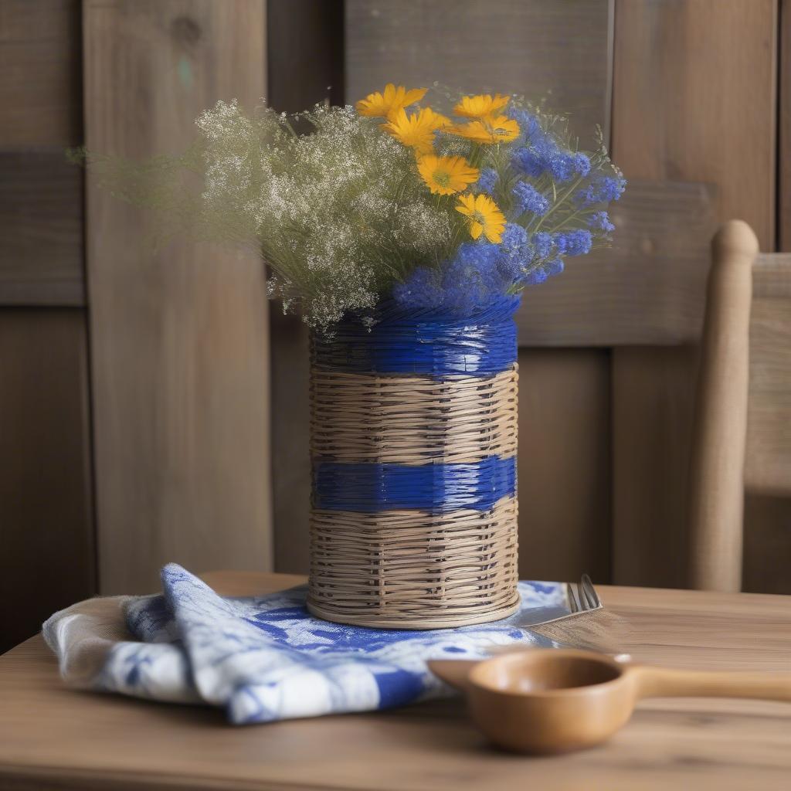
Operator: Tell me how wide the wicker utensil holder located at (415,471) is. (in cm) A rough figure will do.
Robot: 14 centimeters
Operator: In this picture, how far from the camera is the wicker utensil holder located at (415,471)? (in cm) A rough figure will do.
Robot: 103 centimeters
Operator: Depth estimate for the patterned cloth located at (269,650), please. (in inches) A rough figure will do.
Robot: 37 inches
